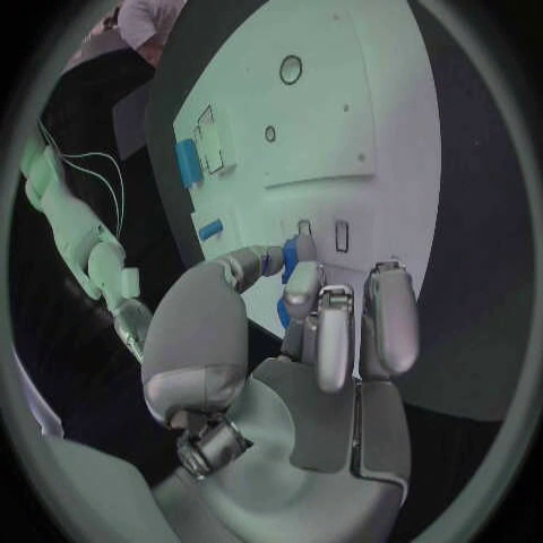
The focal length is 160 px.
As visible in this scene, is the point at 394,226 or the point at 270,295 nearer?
the point at 394,226

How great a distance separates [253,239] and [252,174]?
69 mm

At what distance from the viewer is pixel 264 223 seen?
0.593 feet

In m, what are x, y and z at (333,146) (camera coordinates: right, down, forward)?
(0.042, -0.072, 0.093)

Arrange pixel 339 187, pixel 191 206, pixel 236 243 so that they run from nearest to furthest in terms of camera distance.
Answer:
pixel 339 187 < pixel 236 243 < pixel 191 206

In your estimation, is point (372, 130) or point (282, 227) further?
point (282, 227)

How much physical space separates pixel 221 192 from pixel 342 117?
188 millimetres

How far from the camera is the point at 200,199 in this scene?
0.883 ft

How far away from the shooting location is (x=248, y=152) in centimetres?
15.1

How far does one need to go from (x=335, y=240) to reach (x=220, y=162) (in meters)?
0.148

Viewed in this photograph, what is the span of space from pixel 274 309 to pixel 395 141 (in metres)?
0.238

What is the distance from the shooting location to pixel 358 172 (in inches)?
3.56

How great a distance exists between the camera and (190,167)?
0.704 feet

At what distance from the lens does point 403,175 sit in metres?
0.073

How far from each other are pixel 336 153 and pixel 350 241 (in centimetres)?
5.7

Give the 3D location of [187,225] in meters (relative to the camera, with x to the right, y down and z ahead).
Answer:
(-0.246, -0.106, 0.393)

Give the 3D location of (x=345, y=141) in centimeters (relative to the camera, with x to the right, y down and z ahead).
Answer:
(4.9, -7.2, 8.6)

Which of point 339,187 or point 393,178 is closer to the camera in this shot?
point 393,178

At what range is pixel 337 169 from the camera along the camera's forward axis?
98 mm

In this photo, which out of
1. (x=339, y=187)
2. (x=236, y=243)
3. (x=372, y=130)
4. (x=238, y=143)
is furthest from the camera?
(x=236, y=243)

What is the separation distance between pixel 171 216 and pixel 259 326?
1.522ft

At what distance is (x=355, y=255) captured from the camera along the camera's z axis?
12.0cm

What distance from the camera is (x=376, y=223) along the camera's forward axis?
0.099m
